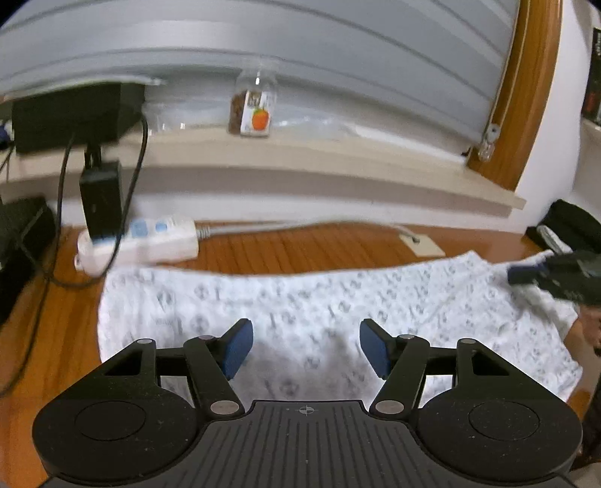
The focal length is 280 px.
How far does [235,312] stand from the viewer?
19.2 cm

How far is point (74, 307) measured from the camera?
0.563 ft

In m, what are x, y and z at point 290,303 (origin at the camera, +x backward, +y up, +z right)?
(-0.214, -0.036, -0.014)

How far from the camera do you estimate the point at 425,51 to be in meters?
0.335

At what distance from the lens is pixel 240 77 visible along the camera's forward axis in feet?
0.781

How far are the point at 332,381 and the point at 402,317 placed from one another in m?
0.094

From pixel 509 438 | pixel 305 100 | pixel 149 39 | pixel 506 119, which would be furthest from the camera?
pixel 506 119

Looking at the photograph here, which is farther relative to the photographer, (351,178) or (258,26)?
(351,178)

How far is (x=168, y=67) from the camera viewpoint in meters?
0.244

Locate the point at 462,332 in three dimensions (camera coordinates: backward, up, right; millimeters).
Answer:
(-233, -72, 146)

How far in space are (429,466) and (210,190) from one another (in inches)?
12.50

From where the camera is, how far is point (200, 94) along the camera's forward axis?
0.952 ft

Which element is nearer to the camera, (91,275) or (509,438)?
(509,438)

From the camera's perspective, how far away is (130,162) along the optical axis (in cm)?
21.1

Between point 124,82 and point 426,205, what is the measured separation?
1.507ft

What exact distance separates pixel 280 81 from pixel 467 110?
1.213ft

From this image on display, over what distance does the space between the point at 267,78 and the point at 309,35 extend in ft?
0.398

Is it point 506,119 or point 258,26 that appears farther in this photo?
point 506,119

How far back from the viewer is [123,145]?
19.9 centimetres

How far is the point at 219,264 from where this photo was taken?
26.5cm

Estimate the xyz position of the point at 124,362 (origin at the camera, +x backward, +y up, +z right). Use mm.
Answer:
(-73, -34, -60)

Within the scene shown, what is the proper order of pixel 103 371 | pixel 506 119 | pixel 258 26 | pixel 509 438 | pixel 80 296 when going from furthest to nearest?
pixel 506 119
pixel 258 26
pixel 80 296
pixel 103 371
pixel 509 438

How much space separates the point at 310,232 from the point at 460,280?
0.196 m
